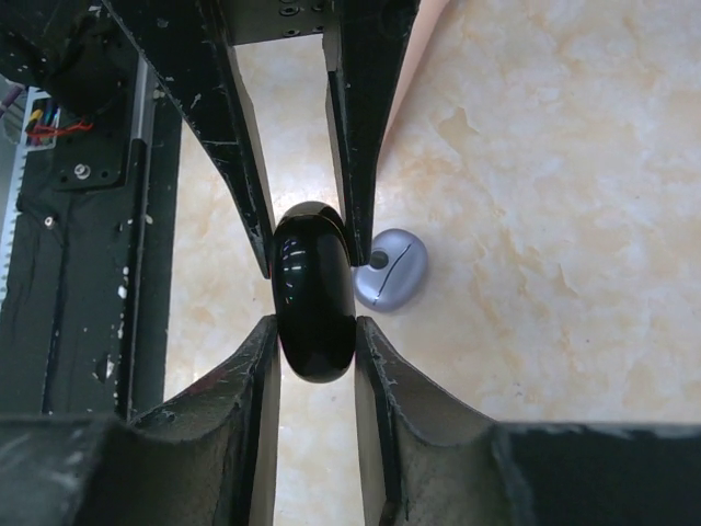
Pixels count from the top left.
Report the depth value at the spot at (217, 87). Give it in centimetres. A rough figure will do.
11 centimetres

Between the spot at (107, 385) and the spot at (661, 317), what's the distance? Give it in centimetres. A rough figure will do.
42 centimetres

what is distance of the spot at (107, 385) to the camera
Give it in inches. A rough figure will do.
15 inches

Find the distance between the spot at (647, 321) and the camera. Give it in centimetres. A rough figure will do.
33 centimetres

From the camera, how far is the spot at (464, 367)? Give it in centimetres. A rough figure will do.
34 centimetres

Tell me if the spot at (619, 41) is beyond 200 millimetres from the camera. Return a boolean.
true

